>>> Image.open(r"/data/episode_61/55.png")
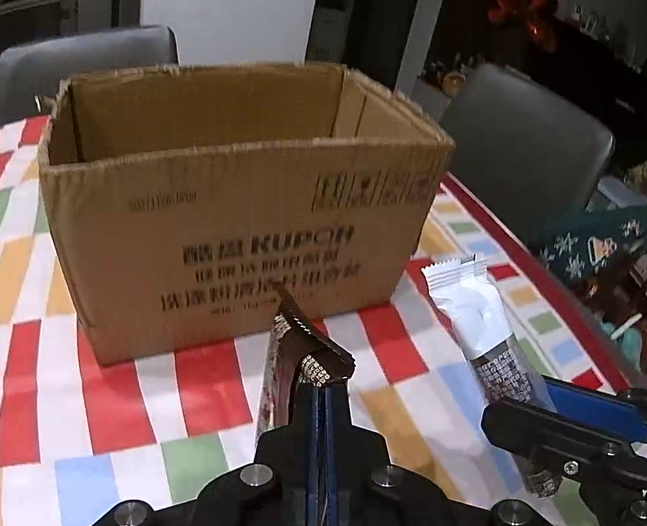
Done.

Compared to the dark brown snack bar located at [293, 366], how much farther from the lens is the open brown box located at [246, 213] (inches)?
~2.8 inches.

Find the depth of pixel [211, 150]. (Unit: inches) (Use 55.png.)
~6.9 inches.

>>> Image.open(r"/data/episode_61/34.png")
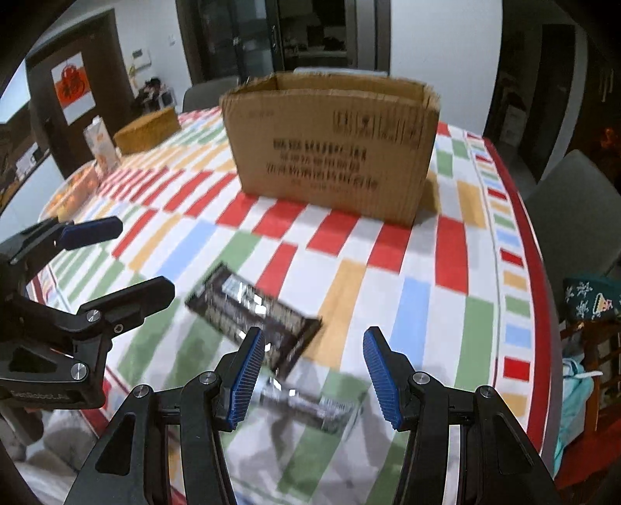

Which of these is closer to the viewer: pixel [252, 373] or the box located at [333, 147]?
Pixel [252, 373].

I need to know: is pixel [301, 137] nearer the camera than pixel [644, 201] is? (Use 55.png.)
Yes.

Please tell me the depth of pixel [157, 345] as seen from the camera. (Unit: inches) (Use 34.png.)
~7.9 inches.

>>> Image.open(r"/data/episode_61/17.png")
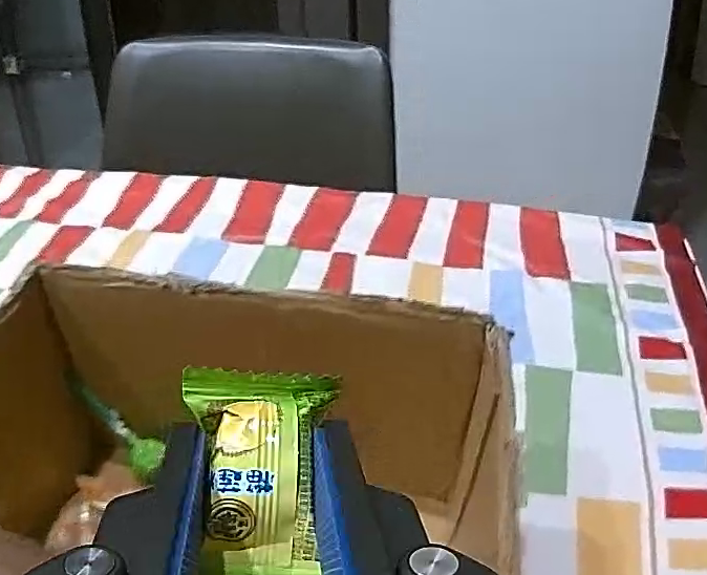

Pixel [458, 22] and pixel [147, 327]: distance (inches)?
~44.9 inches.

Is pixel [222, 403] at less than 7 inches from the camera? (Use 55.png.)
No.

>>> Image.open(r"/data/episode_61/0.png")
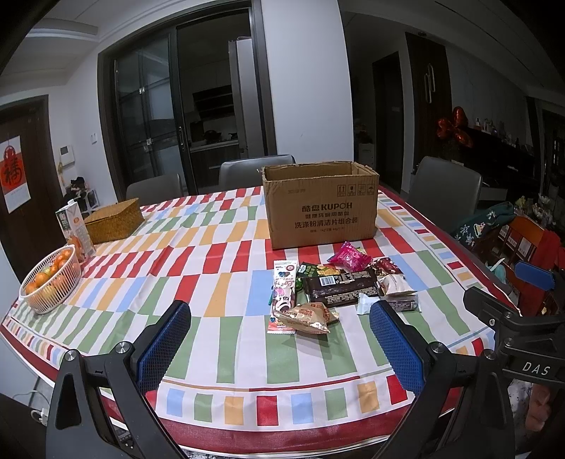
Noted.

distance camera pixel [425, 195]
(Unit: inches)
~32.7 inches.

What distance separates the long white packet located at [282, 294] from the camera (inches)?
~12.6 inches.

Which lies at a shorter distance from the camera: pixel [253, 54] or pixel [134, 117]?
Pixel [253, 54].

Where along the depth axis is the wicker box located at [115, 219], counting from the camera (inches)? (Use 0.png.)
~22.6 inches.

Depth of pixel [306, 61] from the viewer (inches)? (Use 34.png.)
~95.9 inches.

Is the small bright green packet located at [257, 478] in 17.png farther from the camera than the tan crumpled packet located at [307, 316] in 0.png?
No.

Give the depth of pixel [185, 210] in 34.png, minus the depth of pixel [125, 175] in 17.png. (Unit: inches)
-14.1 inches.

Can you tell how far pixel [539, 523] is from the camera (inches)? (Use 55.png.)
~2.3 inches.

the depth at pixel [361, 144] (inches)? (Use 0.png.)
~128.8 inches.

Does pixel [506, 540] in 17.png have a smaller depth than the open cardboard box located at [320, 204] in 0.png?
Yes.

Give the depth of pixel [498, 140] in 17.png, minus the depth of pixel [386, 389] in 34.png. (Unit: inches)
51.8 inches.

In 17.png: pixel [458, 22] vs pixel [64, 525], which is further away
Pixel [458, 22].

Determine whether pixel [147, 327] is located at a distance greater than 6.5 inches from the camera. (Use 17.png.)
Yes.

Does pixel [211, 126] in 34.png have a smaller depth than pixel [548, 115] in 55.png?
Yes.

